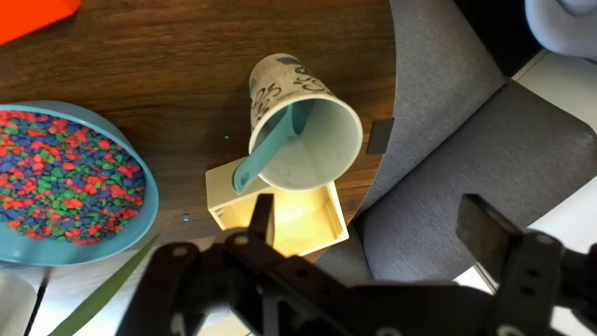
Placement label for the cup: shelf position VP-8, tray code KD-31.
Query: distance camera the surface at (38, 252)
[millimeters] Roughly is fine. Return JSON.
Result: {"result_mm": 334}
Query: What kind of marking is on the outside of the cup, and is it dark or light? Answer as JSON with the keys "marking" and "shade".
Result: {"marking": "lettering", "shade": "dark"}
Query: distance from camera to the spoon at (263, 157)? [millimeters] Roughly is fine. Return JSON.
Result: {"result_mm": 254}
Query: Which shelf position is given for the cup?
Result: VP-8
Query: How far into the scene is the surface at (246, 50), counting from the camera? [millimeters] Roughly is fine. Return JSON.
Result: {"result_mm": 315}
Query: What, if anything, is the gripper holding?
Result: The gripper doesn't appear to be holding anything.
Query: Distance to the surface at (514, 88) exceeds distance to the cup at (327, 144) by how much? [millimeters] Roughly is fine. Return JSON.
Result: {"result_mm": 977}
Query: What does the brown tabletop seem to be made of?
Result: Wood, or a wood-look surface
